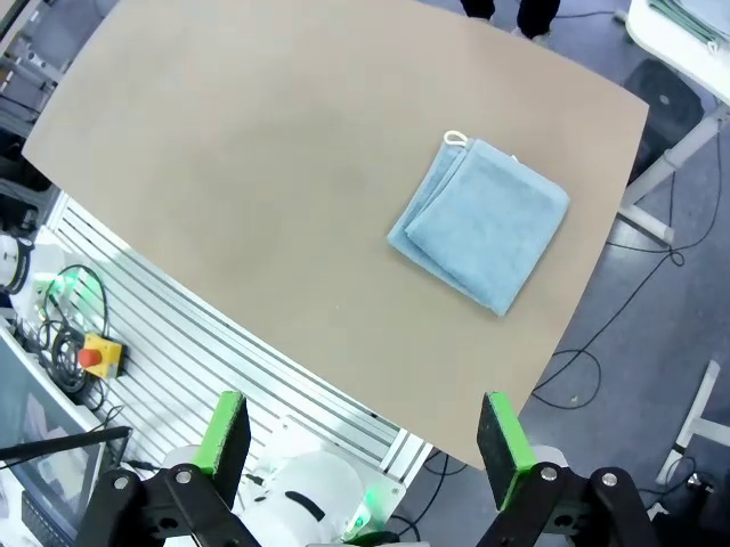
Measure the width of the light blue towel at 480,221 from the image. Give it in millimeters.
around 178 mm
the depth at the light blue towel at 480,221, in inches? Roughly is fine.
around 20 in
